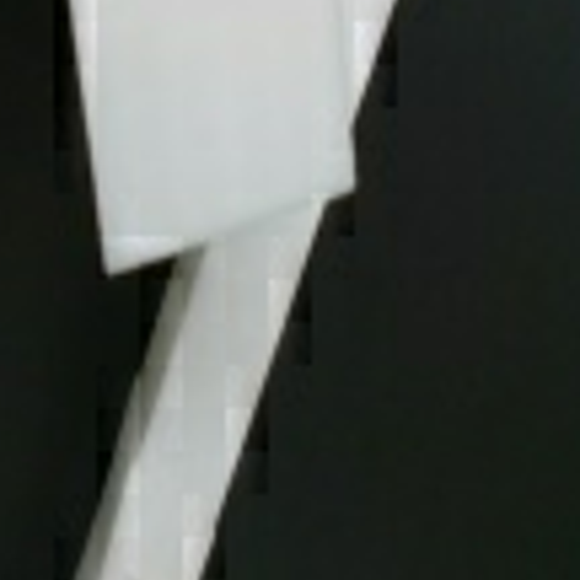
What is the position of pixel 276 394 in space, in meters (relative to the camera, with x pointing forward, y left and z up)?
(0.221, 0.004, -0.015)

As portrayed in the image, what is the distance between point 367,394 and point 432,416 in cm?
1.8

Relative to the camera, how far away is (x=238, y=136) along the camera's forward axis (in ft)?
0.357

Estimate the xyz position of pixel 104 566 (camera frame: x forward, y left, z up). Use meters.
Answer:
(0.193, 0.043, -0.036)

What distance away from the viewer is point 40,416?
0.701ft

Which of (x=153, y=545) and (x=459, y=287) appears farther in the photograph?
(x=459, y=287)

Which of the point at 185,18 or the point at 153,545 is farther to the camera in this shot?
the point at 153,545

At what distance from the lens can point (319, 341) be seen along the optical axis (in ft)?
0.723

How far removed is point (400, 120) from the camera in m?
0.213

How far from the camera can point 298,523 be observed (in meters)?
0.229

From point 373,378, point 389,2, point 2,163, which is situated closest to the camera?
point 389,2

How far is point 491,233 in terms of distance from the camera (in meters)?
0.222

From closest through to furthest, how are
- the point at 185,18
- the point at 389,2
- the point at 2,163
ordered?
1. the point at 185,18
2. the point at 389,2
3. the point at 2,163

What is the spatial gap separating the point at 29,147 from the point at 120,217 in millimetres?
100

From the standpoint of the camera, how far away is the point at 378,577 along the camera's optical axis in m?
0.236

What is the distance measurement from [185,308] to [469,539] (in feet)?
0.318

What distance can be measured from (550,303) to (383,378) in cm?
4.5

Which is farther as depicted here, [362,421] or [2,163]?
[362,421]

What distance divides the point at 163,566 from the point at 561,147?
0.116 metres

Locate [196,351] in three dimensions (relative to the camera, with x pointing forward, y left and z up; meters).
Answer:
(0.186, 0.021, -0.008)

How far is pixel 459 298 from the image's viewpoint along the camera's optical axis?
0.224 m

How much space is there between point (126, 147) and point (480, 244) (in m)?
0.133

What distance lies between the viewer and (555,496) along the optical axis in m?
0.239
